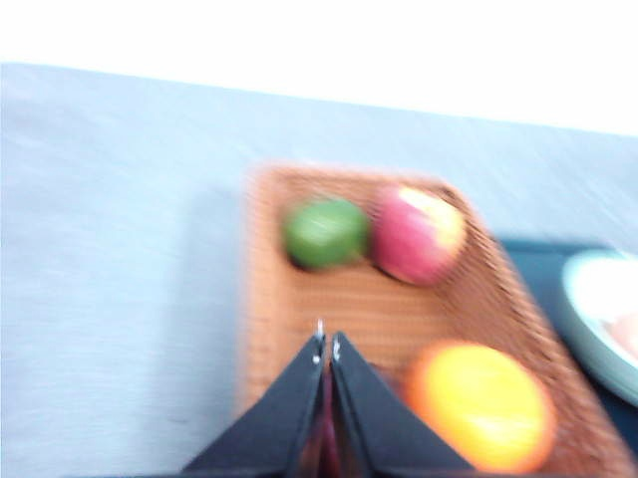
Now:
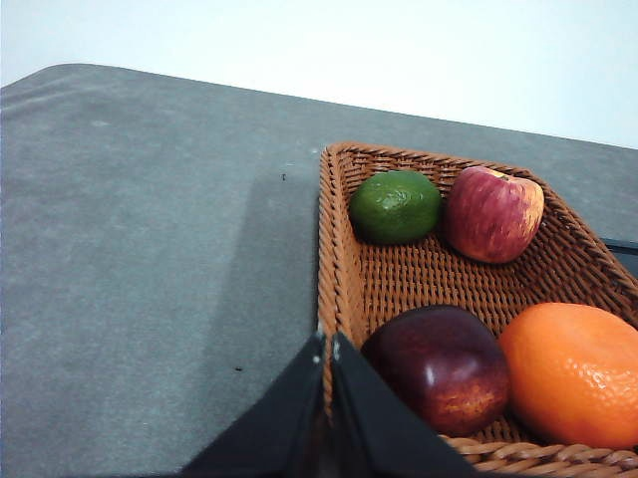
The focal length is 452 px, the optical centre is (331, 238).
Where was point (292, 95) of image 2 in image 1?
[231, 84]
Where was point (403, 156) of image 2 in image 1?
[337, 180]
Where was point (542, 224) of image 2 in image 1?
[464, 249]
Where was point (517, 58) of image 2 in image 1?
[457, 43]
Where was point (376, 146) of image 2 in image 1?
[308, 168]
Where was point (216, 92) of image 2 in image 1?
[149, 86]
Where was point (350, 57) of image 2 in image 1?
[288, 45]
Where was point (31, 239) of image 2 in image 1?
out of view
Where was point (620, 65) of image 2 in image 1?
[557, 47]
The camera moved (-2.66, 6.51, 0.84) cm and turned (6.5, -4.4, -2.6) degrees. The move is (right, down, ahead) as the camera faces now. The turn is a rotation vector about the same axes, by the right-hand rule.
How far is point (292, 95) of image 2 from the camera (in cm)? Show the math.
Same point in image 1: (231, 84)
Lens distortion: small
With the camera's turn undone = (231, 84) rotated by (-6.5, 4.4, 2.6) degrees = (275, 138)
Shift in y = 138 - 95 = 43 px
Pixels from centre = 138 - 238 = -100 px
Depth = (focal length × move down - pixels from centre × move ahead) / shift = (452 × 6.51 - (-100) × 0.84) / 43 = (2942.52 - (-84)) / 43 = 3026.52 / 43 = 70.4 cm
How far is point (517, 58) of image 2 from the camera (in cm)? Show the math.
Same point in image 1: (457, 43)
Lens distortion: small
With the camera's turn undone = (457, 43) rotated by (-6.5, 4.4, 2.6) degrees = (497, 104)
Shift in y = 104 - 58 = 46 px
Pixels from centre = 104 - 238 = -134 px
Depth = (focal length × move down - pixels from centre × move ahead) / shift = (452 × 6.51 - (-134) × 0.84) / 46 = (2942.52 - (-112.56)) / 46 = 3055.08 / 46 = 66.4 cm
